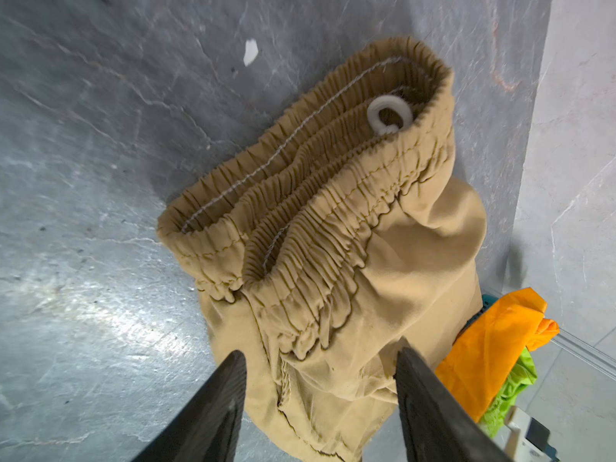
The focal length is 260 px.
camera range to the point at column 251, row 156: 0.132 meters
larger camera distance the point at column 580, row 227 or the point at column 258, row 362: the point at column 580, row 227
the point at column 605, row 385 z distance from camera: 0.661 meters
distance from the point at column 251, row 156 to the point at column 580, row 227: 0.620 meters
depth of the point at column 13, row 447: 0.129 meters
